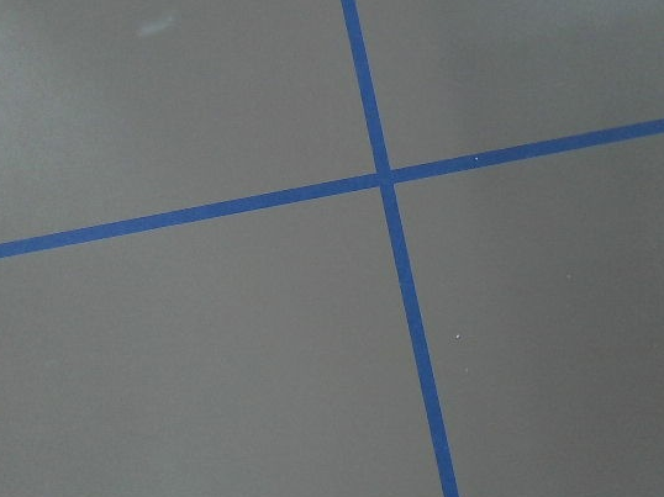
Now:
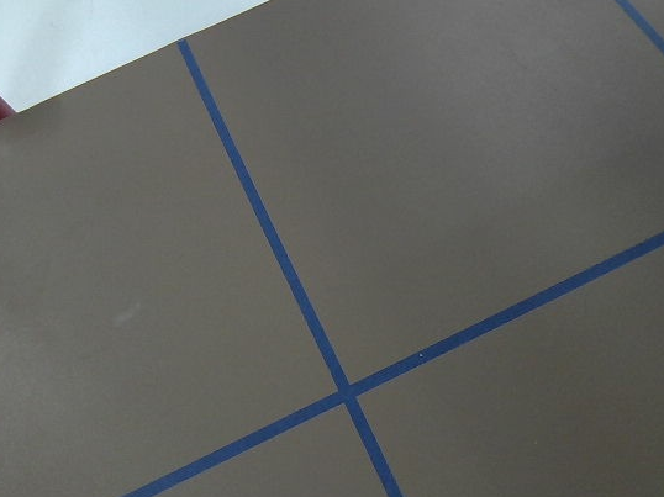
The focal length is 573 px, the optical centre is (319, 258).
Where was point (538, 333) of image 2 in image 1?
[609, 168]
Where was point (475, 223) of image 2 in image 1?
[581, 28]
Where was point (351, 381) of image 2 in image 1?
[392, 167]
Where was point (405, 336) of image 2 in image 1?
[465, 133]
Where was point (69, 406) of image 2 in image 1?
[73, 113]
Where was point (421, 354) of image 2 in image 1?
[476, 157]
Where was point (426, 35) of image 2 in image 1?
out of view
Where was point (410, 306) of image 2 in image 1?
[480, 102]
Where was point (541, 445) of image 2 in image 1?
[572, 280]
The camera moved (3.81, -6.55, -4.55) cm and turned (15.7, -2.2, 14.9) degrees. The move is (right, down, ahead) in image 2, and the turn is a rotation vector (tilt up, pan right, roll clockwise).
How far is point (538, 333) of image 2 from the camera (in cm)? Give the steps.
Same point in image 1: (609, 168)
Lens distortion: small
With the camera's turn undone = (609, 168) rotated by (-15.7, 2.2, -14.9) degrees = (617, 250)
Parallax in y = 250 - 333 = -83 px
Pixels from centre = 250 - 258 = -8 px
Depth = (focal length × move down - pixels from centre × move ahead) / parallax = (573 × (-6.55) - (-8) × (-4.55)) / (-83) = (-3753.15 - 36.4) / (-83) = -3789.55 / (-83) = 45.7 cm
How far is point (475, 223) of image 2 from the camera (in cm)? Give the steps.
Same point in image 1: (581, 28)
Lens distortion: small
With the camera's turn undone = (581, 28) rotated by (-15.7, 2.2, -14.9) degrees = (541, 135)
Parallax in y = 135 - 223 = -88 px
Pixels from centre = 135 - 258 = -123 px
Depth = (focal length × move down - pixels from centre × move ahead) / parallax = (573 × (-6.55) - (-123) × (-4.55)) / (-88) = (-3753.15 - 559.65) / (-88) = -4312.8 / (-88) = 49.0 cm
